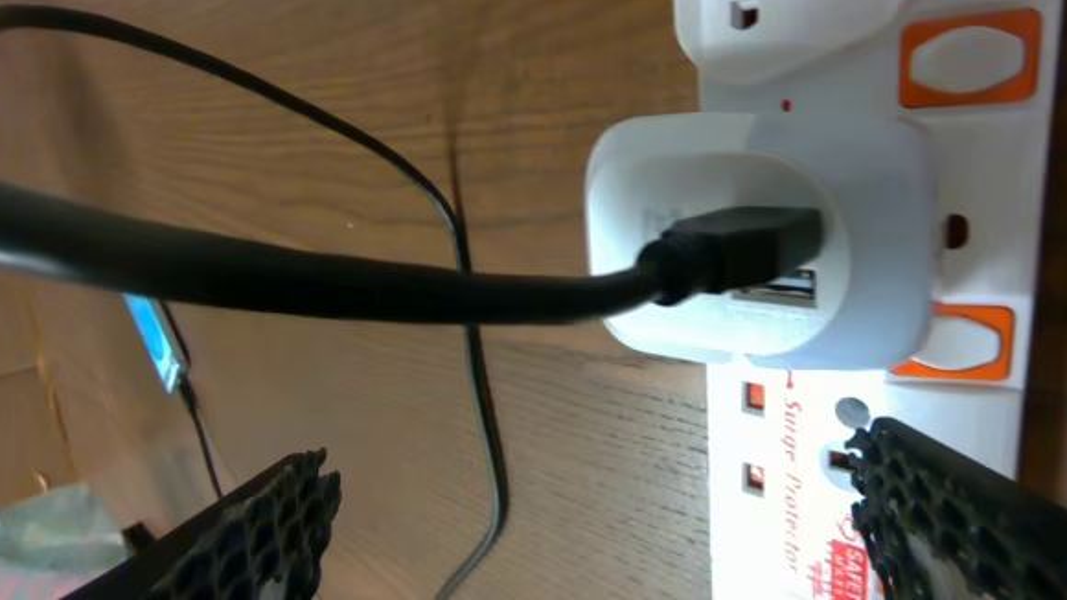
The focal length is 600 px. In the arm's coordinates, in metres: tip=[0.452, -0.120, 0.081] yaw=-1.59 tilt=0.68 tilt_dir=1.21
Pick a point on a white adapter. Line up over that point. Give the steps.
White adapter: pixel (837, 317)
Spot straight below the gripper: (738, 360)
Gap right in the picture ≈ 0.031 m
Gap up in the picture ≈ 0.026 m
Picture right, in the arm's axes = (cos(yaw), sin(yaw)) = (cos(-1.59), sin(-1.59)) = (-0.019, -1.000)
Picture up, in the arm's axes = (-sin(yaw), cos(yaw)) = (1.000, -0.019)
Move = gap right * picture right + gap up * picture up = 0.031 * (-0.019, -1.000) + 0.026 * (1.000, -0.019) = (0.025, -0.031) m
Goal = tip + move = (0.452, -0.120) + (0.025, -0.031) = (0.477, -0.151) m
Length of the move = sqrt(0.025^2 + (-0.031)^2) = 0.040 m
Lined up before the move (within 0.02 m)? 0.040 >= 0.02, so no
